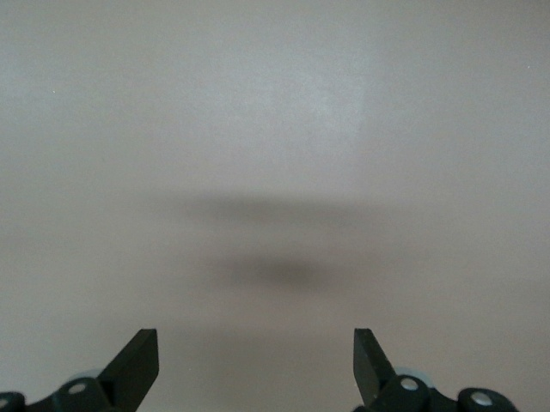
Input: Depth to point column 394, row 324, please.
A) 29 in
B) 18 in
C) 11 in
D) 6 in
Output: B)
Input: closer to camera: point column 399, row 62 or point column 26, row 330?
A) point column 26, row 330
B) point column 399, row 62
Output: B)
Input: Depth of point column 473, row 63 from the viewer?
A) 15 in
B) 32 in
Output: A)
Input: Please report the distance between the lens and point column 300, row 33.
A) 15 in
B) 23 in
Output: A)
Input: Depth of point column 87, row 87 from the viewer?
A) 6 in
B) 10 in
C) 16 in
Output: C)
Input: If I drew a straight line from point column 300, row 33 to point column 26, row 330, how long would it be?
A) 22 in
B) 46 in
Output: A)
